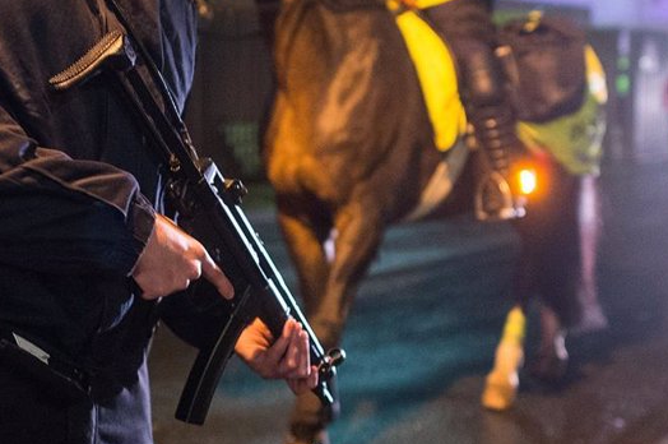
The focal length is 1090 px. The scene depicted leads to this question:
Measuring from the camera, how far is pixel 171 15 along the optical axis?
200cm

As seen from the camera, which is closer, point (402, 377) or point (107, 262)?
point (107, 262)

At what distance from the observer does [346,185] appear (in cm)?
491

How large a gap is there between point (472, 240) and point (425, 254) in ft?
3.25

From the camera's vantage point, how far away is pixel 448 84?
5.33m

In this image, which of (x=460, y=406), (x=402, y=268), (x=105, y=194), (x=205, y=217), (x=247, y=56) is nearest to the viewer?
(x=105, y=194)

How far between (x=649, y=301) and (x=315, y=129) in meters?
4.79

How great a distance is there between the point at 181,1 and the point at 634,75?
1901 centimetres

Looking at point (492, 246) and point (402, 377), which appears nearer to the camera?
point (402, 377)

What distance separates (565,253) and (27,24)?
5133 mm

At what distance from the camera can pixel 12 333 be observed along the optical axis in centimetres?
170

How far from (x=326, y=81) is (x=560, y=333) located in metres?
2.45

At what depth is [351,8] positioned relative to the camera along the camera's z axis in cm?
495

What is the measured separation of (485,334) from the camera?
755 cm

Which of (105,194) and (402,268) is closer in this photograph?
(105,194)

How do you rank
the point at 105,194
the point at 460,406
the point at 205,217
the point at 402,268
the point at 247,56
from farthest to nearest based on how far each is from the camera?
the point at 247,56 > the point at 402,268 > the point at 460,406 > the point at 205,217 > the point at 105,194

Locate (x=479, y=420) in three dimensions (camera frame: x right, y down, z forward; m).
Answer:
(0.75, 1.02, 5.70)

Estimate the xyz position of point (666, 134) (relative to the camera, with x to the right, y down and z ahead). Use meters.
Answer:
(6.33, -1.68, 21.21)

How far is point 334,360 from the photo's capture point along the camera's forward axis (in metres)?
2.62

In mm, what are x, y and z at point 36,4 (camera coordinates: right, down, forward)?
(-479, -350, 1725)

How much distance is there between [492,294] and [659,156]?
43.0 ft

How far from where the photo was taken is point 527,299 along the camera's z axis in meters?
6.50

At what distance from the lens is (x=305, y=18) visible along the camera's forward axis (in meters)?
4.91
